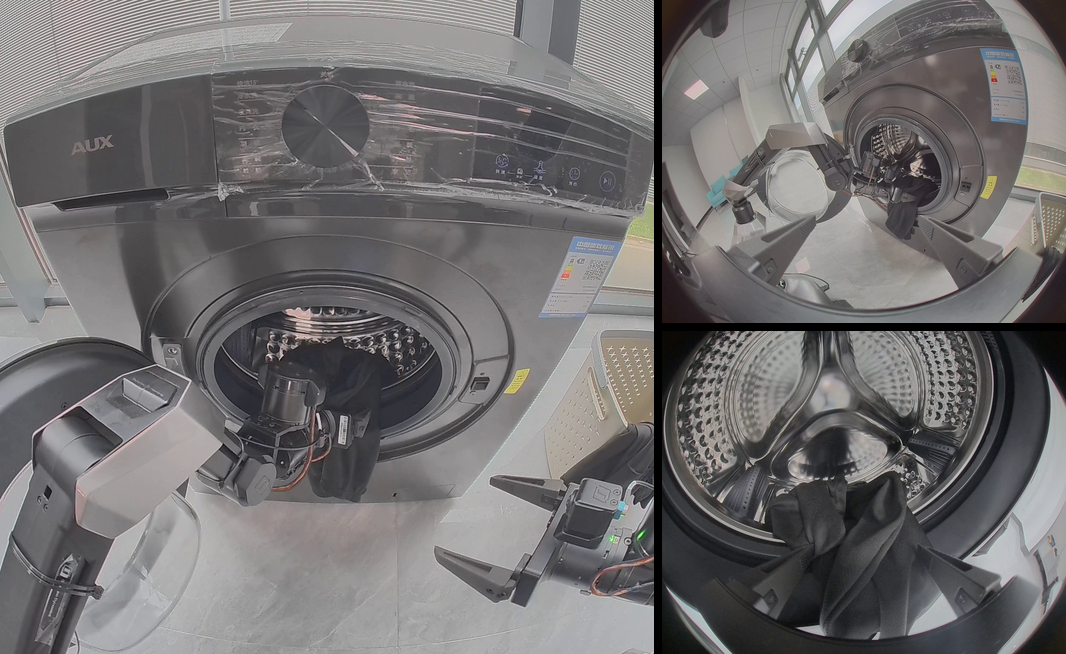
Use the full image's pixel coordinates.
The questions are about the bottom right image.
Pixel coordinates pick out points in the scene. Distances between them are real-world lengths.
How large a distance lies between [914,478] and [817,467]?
258 millimetres

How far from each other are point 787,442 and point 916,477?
1.071 feet

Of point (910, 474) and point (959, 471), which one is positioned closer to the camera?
point (959, 471)

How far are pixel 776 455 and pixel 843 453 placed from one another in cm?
17.2

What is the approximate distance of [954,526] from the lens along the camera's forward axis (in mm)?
97

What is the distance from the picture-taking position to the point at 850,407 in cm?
19.9

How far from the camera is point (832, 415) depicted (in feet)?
0.657

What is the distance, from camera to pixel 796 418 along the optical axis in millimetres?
179

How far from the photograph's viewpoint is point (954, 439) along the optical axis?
0.183 metres

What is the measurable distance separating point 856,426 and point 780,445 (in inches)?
7.28

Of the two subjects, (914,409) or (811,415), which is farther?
(914,409)

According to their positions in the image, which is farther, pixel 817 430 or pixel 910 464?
pixel 910 464

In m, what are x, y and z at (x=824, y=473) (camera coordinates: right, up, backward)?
(-0.109, 0.052, -0.298)

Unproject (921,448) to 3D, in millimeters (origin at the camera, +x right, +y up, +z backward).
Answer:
(143, 106, -238)

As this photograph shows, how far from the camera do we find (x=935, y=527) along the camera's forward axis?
10.9 centimetres

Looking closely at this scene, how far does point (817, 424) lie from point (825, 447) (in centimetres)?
6.0

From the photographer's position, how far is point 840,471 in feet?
1.023

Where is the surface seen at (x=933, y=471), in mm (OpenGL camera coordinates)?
(169, 49, -233)

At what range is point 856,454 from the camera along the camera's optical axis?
29.7cm

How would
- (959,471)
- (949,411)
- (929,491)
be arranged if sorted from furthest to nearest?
(949,411) → (929,491) → (959,471)

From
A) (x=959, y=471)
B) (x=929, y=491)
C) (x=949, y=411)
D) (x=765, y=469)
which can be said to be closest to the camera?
(x=959, y=471)

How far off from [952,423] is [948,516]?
0.728 feet

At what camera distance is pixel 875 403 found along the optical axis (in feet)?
0.688
